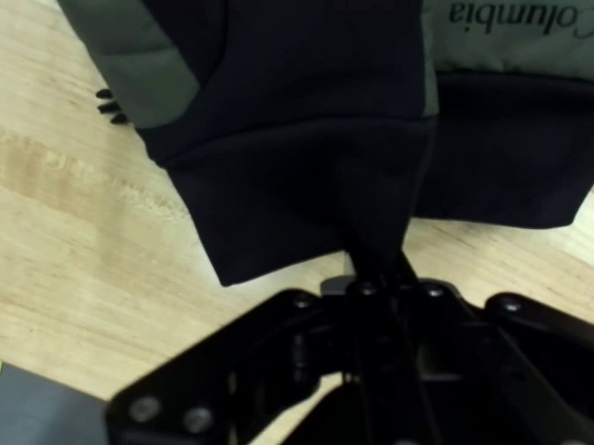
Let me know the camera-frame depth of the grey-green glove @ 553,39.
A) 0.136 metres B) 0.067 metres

A) 0.136 metres

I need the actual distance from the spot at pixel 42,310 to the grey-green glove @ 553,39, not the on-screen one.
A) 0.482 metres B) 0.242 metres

B) 0.242 metres

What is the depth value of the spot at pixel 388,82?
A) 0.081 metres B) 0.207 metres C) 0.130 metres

C) 0.130 metres

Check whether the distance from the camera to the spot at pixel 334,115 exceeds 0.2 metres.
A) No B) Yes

A) No

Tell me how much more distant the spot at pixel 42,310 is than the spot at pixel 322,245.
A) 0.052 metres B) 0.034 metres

A) 0.052 metres

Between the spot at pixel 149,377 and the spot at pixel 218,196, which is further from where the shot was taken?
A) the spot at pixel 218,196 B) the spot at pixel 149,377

A) the spot at pixel 218,196

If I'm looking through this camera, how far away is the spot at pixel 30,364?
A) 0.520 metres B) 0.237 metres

B) 0.237 metres

